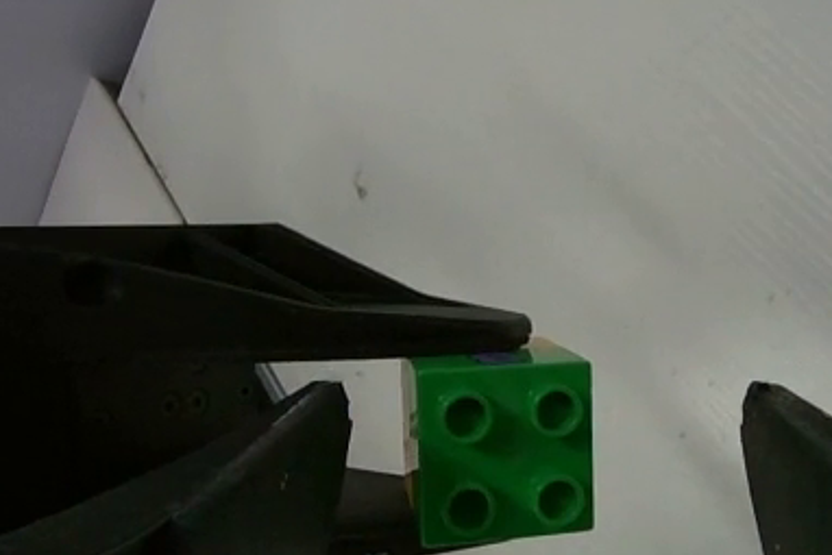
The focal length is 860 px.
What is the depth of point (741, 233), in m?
0.33
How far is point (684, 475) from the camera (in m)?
0.35
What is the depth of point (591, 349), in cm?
37.9
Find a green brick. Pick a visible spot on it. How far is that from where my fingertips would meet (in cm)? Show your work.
Where the fingertips would meet: pixel (541, 399), depth ~ 14.9 cm
Green brick: pixel (497, 447), depth ~ 15.2 cm
Ahead = object depth - fingertip depth = 15.2 - 14.9 = 0.3 cm
Right of the fingertips ~ -0.8 cm
Down from the fingertips ~ 0.9 cm
Straight-line distance = sqrt(ahead**2 + right**2 + down**2) = sqrt(0.3**2 + (-0.8)**2 + 0.9**2) = 1.2 cm
